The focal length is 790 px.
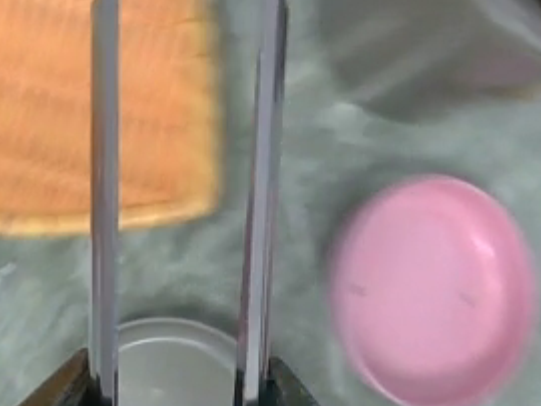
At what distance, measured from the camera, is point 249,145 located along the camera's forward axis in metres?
0.386

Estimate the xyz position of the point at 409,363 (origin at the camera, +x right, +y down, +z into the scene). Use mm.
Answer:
(69, 81, 393)

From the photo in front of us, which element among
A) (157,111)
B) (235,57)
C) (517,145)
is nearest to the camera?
(157,111)

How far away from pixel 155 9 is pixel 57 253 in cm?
11.9

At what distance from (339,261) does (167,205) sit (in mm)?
94

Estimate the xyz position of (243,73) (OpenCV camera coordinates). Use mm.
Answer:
(-14, -62, 387)

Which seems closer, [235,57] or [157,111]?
[157,111]

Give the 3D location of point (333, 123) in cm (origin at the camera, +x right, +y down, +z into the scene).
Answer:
(3.0, -3.9, 39.7)

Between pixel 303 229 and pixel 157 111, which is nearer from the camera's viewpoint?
pixel 157 111

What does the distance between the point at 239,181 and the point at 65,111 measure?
3.50 inches

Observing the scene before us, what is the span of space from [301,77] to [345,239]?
8.3 centimetres

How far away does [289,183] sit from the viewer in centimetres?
39.0

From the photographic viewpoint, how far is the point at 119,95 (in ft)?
1.152

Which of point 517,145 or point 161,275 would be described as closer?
point 161,275

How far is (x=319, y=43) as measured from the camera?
0.392m

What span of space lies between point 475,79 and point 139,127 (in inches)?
5.64

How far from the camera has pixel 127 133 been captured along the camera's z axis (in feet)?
1.155

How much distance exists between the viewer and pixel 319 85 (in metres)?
0.396

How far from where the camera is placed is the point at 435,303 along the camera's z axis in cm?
40.2

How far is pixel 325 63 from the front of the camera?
0.393 meters

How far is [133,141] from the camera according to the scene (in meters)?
0.350

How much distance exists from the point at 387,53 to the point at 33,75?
0.156 m

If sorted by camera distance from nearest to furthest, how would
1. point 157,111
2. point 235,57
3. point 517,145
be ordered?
point 157,111, point 235,57, point 517,145
